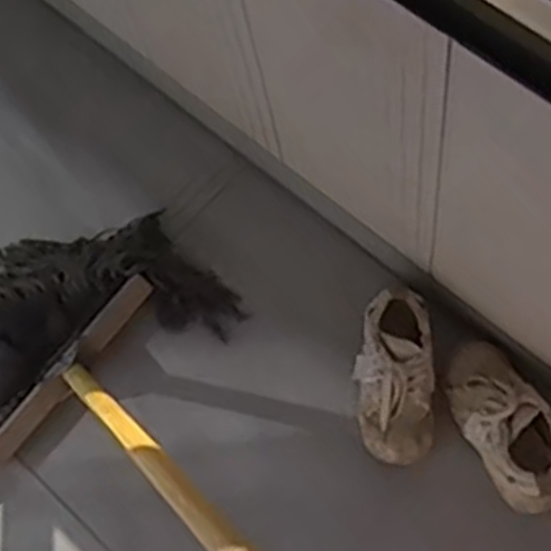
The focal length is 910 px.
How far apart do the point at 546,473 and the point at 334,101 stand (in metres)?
0.60

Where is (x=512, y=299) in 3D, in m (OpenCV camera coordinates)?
(0.321, 0.033, 1.219)

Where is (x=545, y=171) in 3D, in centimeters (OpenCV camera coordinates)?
(26.9, -10.4, 89.5)

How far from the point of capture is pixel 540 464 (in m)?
1.28

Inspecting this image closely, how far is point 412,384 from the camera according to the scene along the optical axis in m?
1.34

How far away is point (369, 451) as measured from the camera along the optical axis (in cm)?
139.4

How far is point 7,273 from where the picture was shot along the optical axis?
5.184 feet

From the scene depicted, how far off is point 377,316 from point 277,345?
191mm

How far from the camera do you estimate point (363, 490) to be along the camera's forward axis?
1.44 meters

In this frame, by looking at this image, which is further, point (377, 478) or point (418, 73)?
point (377, 478)

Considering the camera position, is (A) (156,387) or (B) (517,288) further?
(A) (156,387)

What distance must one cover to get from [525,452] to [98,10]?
42.77 inches

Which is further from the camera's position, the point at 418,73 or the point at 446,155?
the point at 446,155

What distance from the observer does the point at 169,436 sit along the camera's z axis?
1.50 m

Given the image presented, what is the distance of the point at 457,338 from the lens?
1484 mm

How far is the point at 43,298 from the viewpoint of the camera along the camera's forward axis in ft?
5.02

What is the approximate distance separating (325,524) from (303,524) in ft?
0.12

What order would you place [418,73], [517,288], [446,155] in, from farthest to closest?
[517,288], [446,155], [418,73]

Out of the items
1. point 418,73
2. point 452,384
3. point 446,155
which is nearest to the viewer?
point 418,73

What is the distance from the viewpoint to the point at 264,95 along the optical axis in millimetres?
1353

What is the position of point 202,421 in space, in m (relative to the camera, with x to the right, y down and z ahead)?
(-0.117, 0.236, 1.494)

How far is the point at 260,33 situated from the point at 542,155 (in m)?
0.43

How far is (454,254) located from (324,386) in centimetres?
33.8
